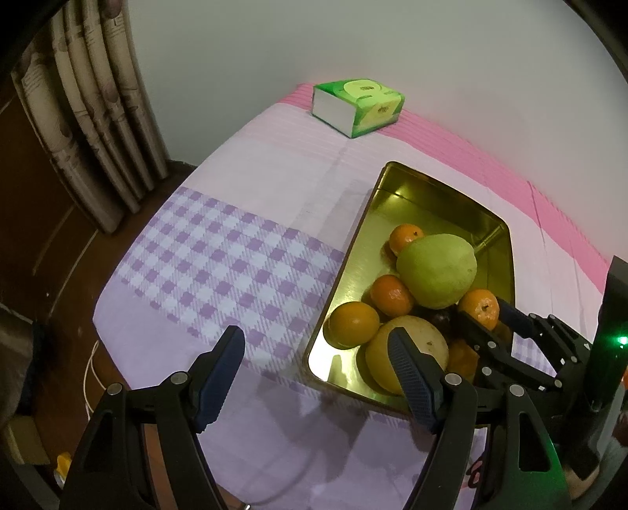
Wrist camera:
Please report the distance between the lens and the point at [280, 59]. The camera is 38.8 centimeters from the point at [280, 59].
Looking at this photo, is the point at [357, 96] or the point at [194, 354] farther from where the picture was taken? I think the point at [357, 96].
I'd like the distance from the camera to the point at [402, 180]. Depth: 25.2 centimeters.
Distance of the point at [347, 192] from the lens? 27.1 centimeters, roughly.
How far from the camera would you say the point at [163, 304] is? The depth is 19.0 centimeters.
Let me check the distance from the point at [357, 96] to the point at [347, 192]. Around 16.1 centimeters.
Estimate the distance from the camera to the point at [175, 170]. That's 90.4 centimeters.
